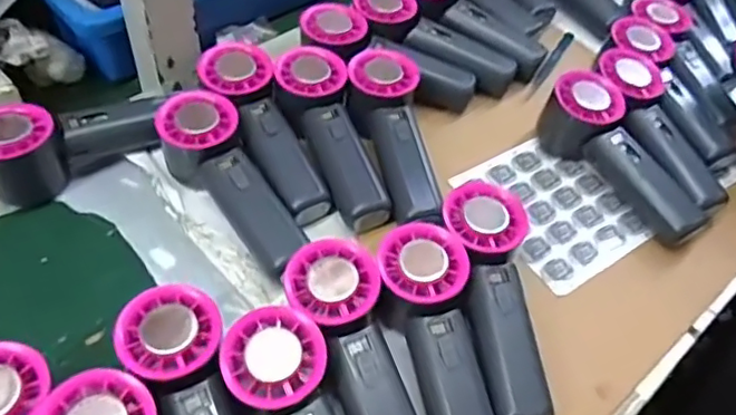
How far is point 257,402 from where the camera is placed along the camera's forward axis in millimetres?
341

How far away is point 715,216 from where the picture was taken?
19.93 inches

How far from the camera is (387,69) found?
0.51 m

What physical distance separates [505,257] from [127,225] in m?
0.27

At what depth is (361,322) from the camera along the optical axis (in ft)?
1.29

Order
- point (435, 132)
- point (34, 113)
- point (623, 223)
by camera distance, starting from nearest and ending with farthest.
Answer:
point (34, 113) → point (623, 223) → point (435, 132)

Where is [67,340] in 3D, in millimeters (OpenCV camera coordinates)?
(-191, 85, 403)

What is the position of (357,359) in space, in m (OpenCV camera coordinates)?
(-0.006, 0.087, 0.365)

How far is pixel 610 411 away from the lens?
1.315 ft

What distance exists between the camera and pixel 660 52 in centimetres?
57.7

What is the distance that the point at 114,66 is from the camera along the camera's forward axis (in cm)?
55.6

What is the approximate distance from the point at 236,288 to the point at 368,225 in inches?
4.03

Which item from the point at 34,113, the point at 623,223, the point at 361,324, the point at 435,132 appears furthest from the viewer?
the point at 435,132

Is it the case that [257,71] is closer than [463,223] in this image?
No

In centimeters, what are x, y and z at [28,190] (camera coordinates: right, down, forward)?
(-24.2, -1.2, 45.2)

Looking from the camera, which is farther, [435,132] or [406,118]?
[435,132]

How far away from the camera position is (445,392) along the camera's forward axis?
365 mm

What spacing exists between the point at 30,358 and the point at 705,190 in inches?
18.90

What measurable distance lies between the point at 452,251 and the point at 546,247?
0.11 m

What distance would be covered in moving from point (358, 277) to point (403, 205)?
3.51 inches

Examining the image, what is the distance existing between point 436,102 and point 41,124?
313mm

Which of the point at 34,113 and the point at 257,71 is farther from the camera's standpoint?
the point at 257,71

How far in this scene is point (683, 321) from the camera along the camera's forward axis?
1.485 ft
